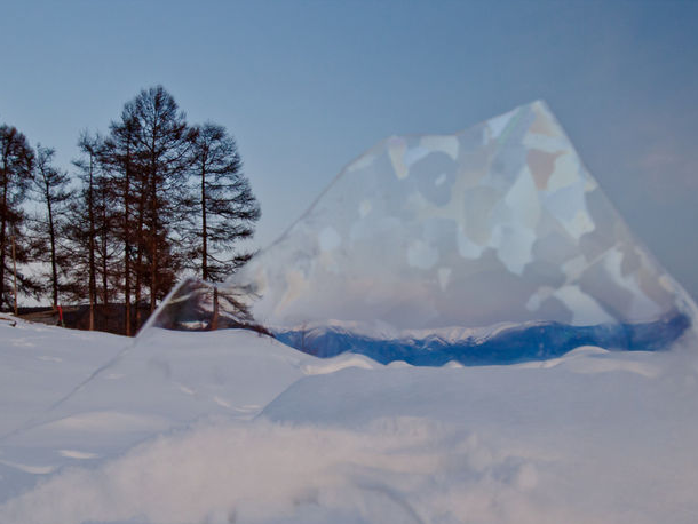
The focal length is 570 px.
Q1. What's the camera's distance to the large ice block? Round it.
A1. The distance between the lens and the large ice block is 0.42 metres.

